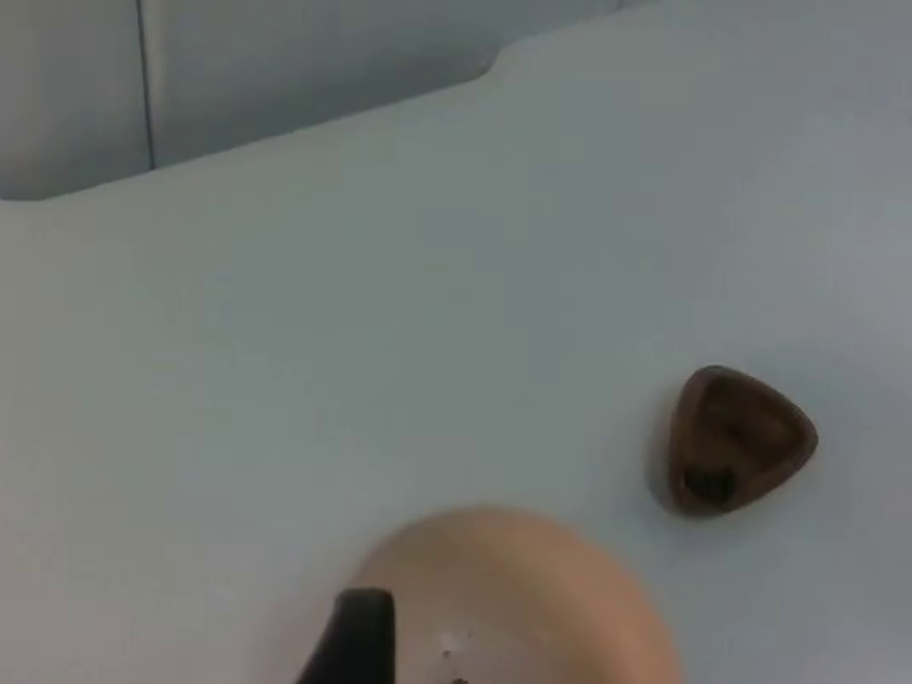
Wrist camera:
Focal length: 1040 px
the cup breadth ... 7 centimetres
